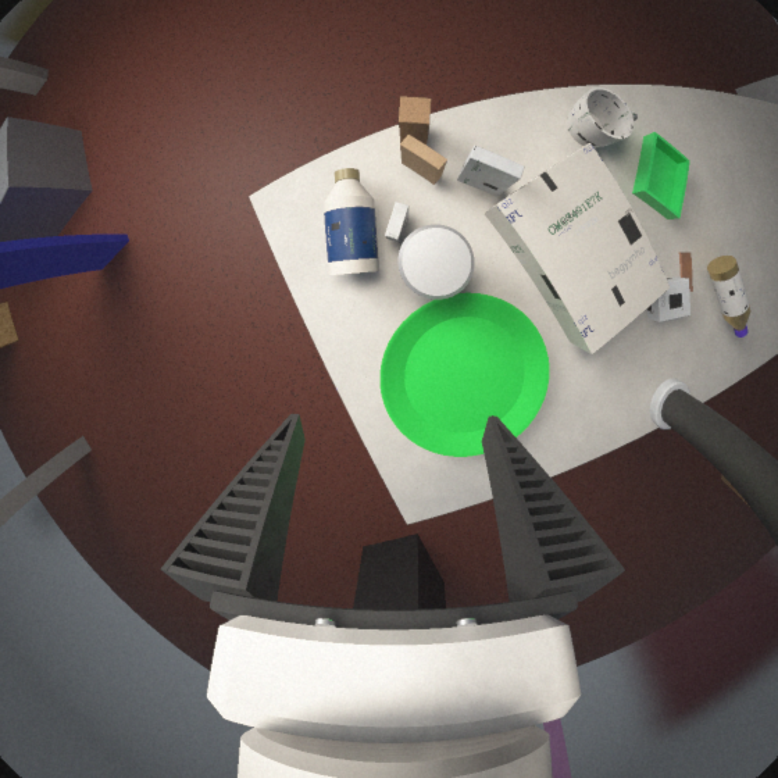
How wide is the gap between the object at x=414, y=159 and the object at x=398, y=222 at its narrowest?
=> ~4.9 cm.
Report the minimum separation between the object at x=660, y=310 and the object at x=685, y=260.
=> ~1.0 cm.
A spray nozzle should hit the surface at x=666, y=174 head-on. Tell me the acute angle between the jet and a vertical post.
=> ~0°.
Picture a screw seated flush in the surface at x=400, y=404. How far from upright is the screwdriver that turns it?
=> ~25°.
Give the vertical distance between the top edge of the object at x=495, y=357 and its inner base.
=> ~1.4 cm.
